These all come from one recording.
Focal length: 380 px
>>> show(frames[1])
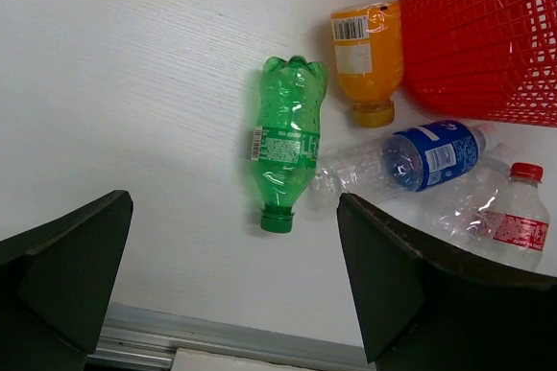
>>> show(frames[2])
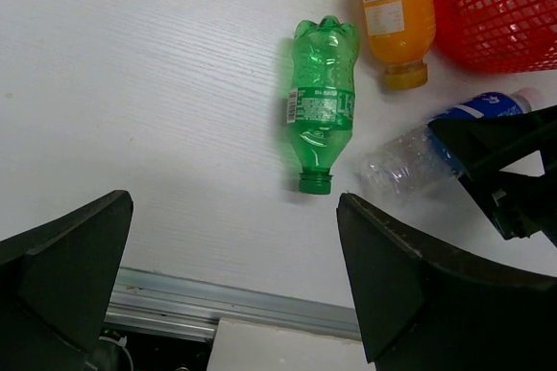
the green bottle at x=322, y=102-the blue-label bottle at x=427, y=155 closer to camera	green bottle
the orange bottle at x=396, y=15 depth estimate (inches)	13.2
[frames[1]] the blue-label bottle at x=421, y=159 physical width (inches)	2.3
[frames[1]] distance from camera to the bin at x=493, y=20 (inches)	11.1
